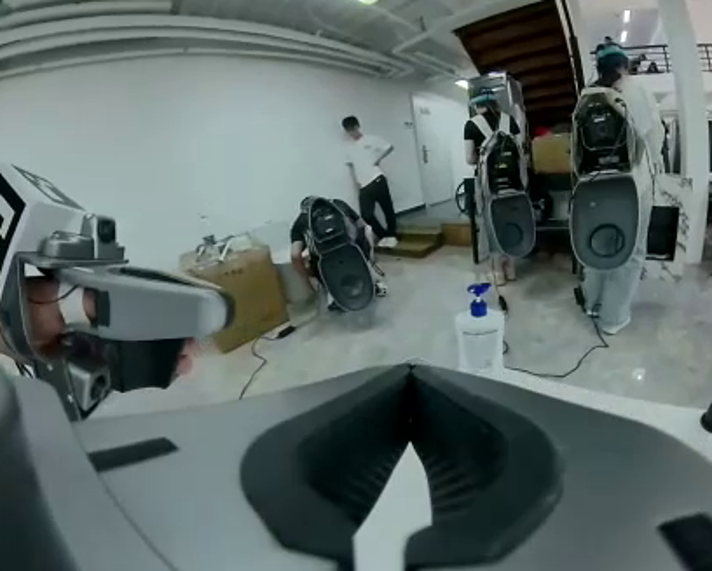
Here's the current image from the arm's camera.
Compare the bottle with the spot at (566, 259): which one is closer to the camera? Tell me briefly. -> The bottle is closest.
